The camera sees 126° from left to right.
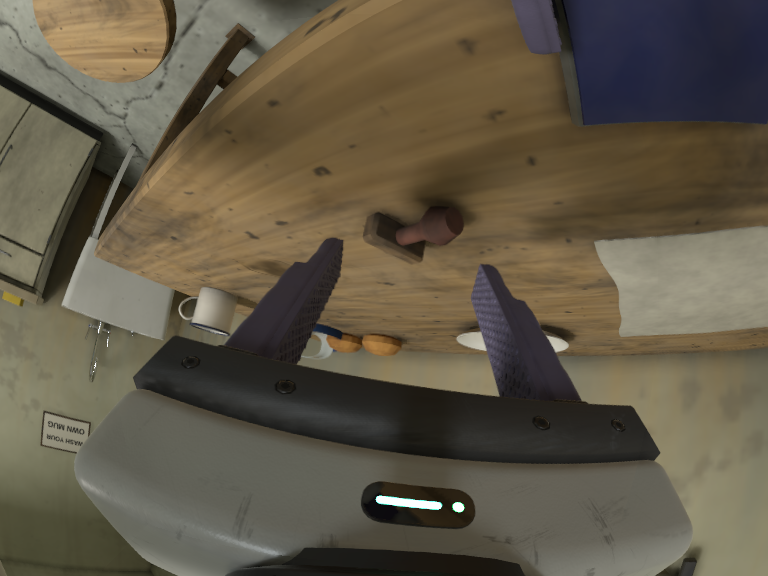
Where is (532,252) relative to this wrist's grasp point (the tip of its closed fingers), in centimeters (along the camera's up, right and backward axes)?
(2.0, 11.4, -7.7)

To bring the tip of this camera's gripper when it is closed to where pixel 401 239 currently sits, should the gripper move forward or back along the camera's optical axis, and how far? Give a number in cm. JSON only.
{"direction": "forward", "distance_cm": 5.9}

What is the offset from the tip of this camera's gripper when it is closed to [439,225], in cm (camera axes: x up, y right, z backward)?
(3.1, 2.2, -2.2)

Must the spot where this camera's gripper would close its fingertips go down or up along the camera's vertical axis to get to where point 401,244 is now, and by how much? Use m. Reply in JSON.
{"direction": "up", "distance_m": 0.023}

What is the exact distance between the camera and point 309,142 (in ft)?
0.645

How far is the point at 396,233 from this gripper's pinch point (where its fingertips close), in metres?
0.070

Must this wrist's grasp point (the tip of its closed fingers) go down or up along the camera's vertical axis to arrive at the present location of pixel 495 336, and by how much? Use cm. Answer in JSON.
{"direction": "down", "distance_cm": 3.3}

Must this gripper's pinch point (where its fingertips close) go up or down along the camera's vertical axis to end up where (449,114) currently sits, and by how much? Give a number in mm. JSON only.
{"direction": "up", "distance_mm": 76}

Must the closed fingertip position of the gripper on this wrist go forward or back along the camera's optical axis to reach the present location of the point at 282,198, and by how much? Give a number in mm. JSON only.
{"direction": "forward", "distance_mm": 60}

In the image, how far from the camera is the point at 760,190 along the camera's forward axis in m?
0.123

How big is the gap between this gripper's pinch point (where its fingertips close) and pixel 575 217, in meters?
0.128

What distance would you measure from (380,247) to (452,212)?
0.067 metres

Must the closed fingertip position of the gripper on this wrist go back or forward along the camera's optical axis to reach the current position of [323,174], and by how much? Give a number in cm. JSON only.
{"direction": "forward", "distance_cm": 2.1}

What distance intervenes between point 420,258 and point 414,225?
0.038 metres

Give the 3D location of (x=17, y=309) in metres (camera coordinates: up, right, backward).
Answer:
(-0.120, -2.040, -1.170)

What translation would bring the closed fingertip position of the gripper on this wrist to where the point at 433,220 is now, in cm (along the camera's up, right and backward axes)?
(3.4, 1.8, -2.3)

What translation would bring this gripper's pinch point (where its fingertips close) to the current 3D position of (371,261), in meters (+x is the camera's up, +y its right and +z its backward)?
(0.017, -0.028, -0.162)

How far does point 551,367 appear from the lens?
111 millimetres

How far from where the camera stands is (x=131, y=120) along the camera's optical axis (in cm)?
117.2
